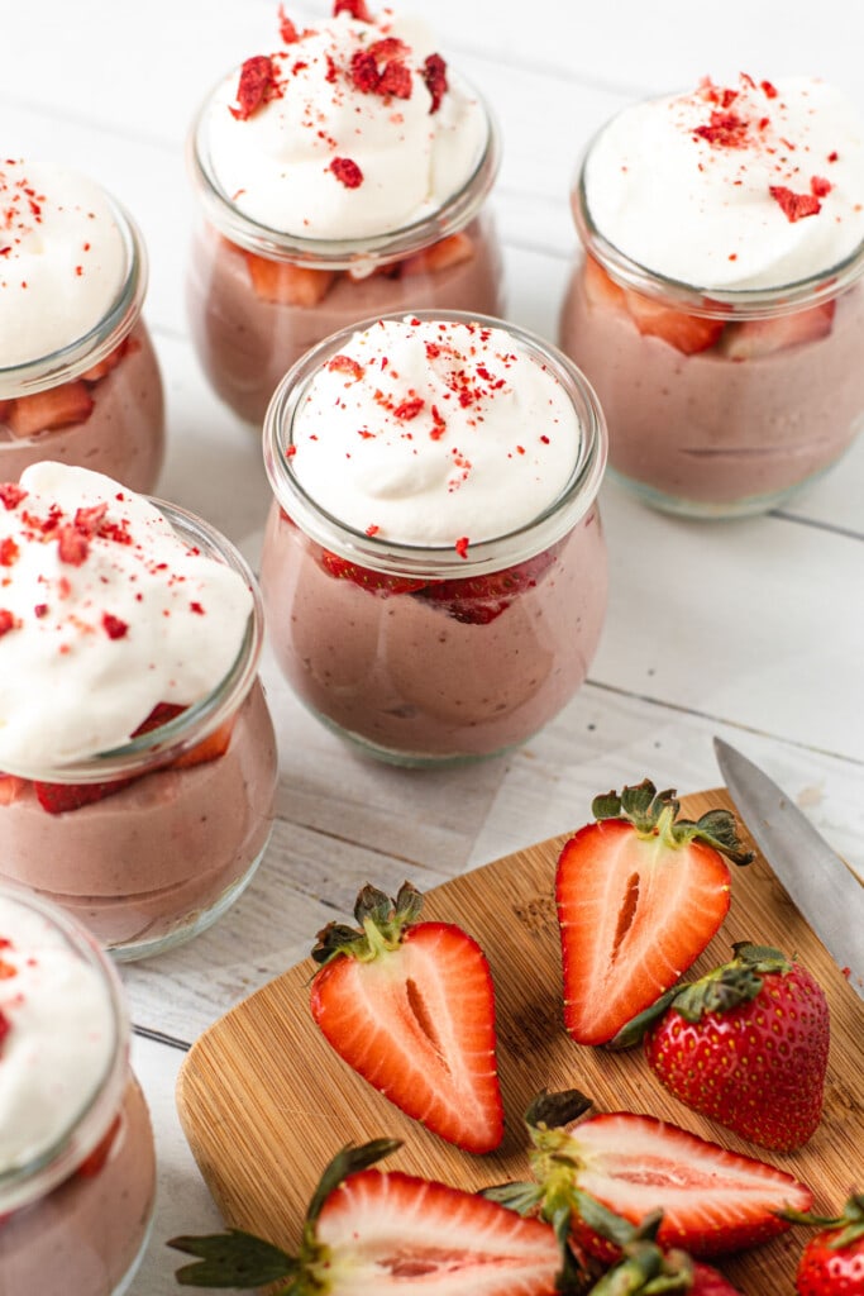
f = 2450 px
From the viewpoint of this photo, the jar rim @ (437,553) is 49 centimeters away.
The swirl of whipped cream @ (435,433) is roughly 6 centimeters across.
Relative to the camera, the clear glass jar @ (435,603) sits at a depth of 50 centimeters.
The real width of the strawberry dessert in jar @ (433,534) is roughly 7 centimeters.
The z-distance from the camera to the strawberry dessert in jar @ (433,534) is 49 centimeters.
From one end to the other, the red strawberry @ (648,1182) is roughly 5 centimeters.
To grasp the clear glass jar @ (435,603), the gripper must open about 7 centimeters.
